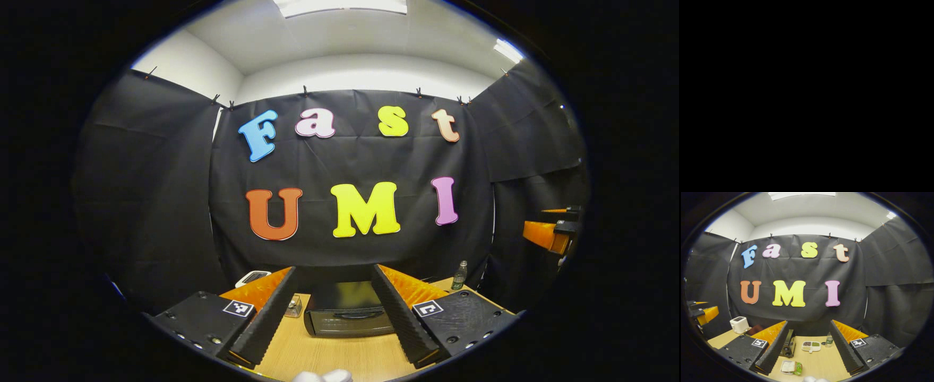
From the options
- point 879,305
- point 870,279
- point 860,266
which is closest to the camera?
point 879,305

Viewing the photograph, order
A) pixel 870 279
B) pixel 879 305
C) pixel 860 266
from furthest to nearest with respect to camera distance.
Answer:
pixel 860 266 → pixel 870 279 → pixel 879 305

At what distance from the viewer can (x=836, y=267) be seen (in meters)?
0.886

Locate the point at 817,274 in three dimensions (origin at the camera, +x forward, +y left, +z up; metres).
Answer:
(0.882, -0.098, 0.149)

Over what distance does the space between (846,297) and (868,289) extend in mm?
288

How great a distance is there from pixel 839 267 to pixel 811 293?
18.15 inches

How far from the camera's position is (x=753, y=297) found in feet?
2.719

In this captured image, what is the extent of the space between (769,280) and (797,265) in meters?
0.360

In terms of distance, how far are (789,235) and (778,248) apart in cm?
26.9

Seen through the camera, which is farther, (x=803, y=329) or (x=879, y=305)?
(x=803, y=329)

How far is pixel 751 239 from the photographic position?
101.1 cm

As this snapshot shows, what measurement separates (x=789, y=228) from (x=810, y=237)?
43.4cm

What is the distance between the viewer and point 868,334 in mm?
611

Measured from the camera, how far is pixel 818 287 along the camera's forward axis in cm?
86.1

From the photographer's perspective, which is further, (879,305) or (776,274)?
(776,274)

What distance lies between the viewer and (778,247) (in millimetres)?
917

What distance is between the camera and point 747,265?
86.2 cm

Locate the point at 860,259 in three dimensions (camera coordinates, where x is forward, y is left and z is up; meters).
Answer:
(0.870, -0.666, 0.395)

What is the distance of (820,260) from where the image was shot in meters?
0.909

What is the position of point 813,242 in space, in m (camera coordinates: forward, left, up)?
(0.925, -0.080, 0.629)

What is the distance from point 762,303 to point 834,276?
33.37 inches

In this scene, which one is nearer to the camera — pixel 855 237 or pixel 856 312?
pixel 856 312

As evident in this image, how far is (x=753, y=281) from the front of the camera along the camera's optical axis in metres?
0.854
